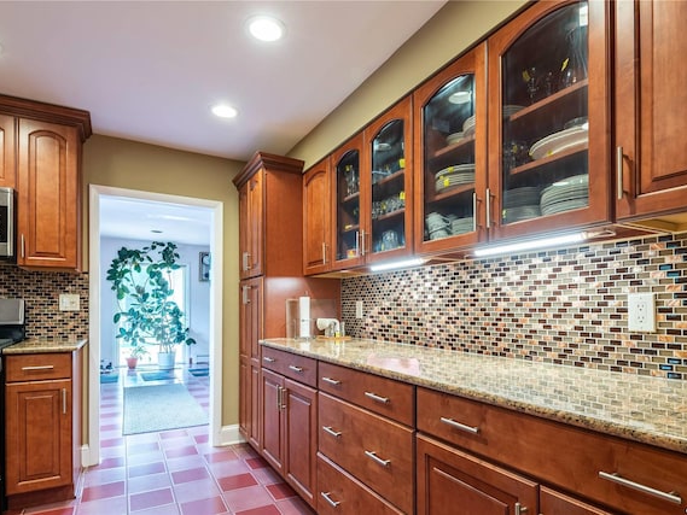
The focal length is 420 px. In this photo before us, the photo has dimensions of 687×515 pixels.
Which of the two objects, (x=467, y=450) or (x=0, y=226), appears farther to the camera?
(x=0, y=226)

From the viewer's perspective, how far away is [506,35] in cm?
152

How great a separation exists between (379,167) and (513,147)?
2.94ft

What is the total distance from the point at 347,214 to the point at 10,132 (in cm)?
214

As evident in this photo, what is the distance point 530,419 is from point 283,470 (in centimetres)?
188

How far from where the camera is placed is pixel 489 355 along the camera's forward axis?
6.30 ft

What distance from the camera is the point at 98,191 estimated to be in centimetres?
318

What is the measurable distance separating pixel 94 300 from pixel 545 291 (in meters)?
2.99

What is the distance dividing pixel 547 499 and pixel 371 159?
70.0 inches

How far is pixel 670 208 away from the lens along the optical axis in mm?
1069

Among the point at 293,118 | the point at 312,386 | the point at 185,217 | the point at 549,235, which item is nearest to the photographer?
the point at 549,235

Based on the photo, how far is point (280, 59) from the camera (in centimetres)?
224

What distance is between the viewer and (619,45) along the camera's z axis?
1.17m

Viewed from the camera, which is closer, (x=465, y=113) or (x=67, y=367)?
(x=465, y=113)

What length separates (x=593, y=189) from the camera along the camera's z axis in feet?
4.01

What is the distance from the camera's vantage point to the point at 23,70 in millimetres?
2330

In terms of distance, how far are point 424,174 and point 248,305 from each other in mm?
1992

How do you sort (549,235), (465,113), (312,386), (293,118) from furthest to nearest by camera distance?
(293,118), (312,386), (465,113), (549,235)

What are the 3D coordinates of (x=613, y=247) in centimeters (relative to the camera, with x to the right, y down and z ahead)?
(94, -3, 147)

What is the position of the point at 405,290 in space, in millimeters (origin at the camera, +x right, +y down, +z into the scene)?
(362, 191, 2497)

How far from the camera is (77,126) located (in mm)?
2812

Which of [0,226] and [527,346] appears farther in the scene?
[0,226]

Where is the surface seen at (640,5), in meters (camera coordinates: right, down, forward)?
(0.79, -0.67, 1.13)
